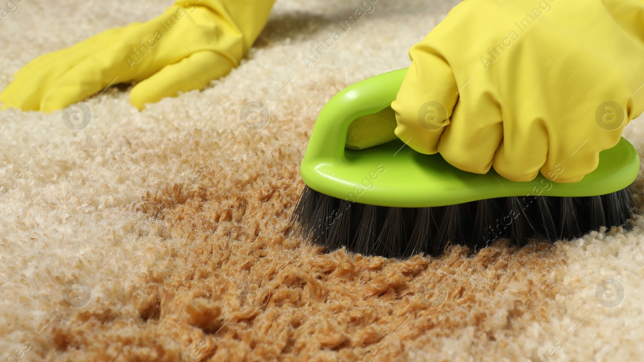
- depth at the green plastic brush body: 33.0 cm
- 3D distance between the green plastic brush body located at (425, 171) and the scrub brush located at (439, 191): 1.4 cm
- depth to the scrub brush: 32.0 cm
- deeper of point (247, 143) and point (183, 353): point (247, 143)
